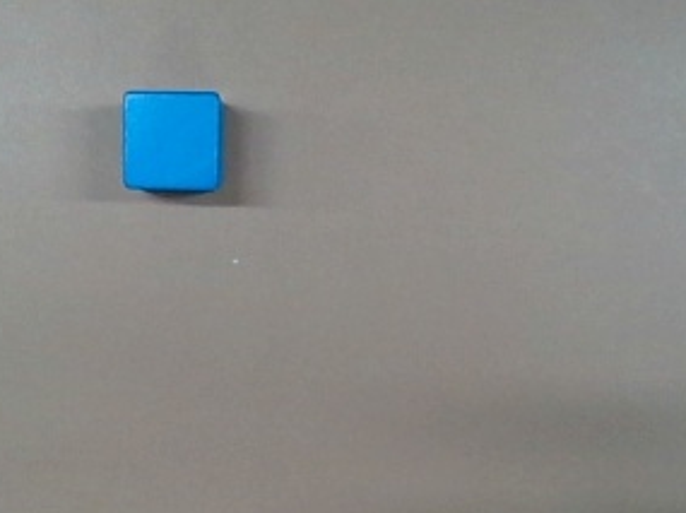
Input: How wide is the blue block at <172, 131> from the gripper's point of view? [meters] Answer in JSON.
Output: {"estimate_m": 0.050}
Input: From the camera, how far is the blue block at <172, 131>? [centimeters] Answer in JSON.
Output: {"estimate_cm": 47.5}
